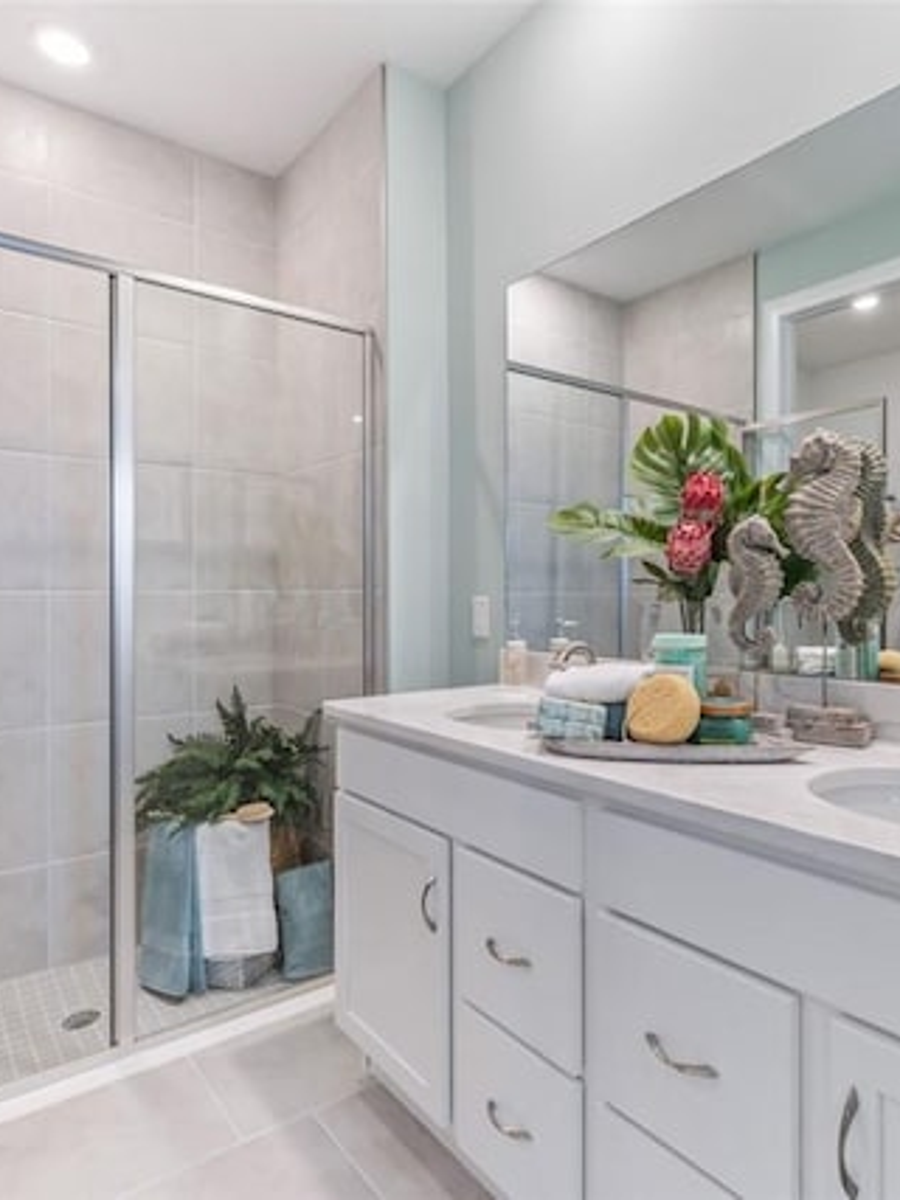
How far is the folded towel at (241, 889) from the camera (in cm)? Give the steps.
Edges: (230, 817), (241, 960)
Real span: about 35.6 cm
Span in pixels = sqrt((241 - 230)^2 + (960 - 817)^2) = 143 px
Focal length: about 790 px
Distance from the camera = focal length * real span / span in pixels = 790 * 35.6 / 143 = 196.7 cm
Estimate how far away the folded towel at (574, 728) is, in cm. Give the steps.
Edges: (533, 727), (605, 731)
Real span: about 11.1 cm
Span in pixels = sqrt((605 - 533)^2 + (731 - 727)^2) = 72 px
Distance from the camera = focal length * real span / span in pixels = 790 * 11.1 / 72 = 121.8 cm
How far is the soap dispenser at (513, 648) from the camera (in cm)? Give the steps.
Edges: (514, 619), (514, 685)
Real span: about 16.2 cm
Span in pixels = 685 - 619 = 66 px
Distance from the camera = focal length * real span / span in pixels = 790 * 16.2 / 66 = 193.9 cm
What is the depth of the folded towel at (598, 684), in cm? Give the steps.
Edges: (550, 673), (653, 672)
Real span: about 16.3 cm
Span in pixels = sqrt((653 - 550)^2 + (673 - 672)^2) = 103 px
Distance from the camera = focal length * real span / span in pixels = 790 * 16.3 / 103 = 125.0 cm
